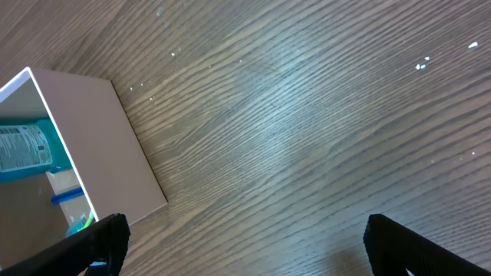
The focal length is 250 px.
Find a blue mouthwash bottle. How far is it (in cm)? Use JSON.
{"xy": [33, 154], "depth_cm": 30.4}
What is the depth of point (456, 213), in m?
0.235
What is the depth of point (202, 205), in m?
0.313
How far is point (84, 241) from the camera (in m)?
0.072
